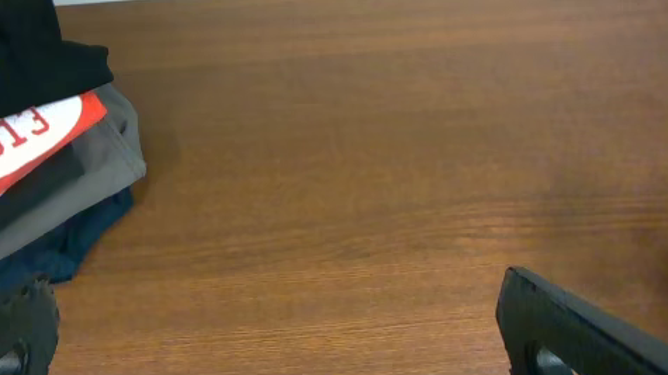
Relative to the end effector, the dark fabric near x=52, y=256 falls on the left.
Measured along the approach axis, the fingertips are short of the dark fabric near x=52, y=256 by 24 centimetres.
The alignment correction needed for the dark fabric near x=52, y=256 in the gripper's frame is 20 centimetres left and 20 centimetres down.
